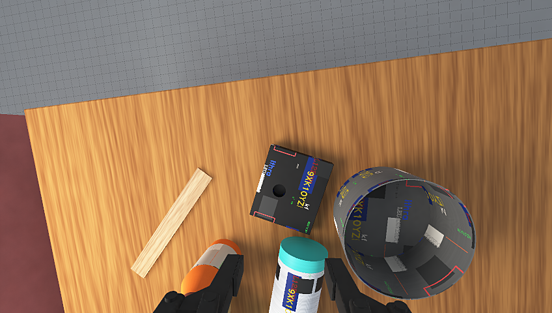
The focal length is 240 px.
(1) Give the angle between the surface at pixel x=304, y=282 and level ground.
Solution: ~9°
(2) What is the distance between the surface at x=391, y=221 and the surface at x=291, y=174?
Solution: ~14.7 cm
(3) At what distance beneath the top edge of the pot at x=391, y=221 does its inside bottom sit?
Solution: ~8.0 cm
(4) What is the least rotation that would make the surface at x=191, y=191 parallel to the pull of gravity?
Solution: ~90°
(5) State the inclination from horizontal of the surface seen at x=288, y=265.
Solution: ~34°
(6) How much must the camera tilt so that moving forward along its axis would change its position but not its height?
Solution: ~81°
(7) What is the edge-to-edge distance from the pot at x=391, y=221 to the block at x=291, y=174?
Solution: ~2.0 cm
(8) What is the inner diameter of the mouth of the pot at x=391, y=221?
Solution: ~12.3 cm
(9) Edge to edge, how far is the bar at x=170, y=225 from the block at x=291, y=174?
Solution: ~6.7 cm
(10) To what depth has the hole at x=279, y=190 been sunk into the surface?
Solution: ~1.4 cm
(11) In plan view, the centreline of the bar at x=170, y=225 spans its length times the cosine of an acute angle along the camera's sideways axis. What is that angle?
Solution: ~54°
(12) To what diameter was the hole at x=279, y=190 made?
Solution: ~1.7 cm
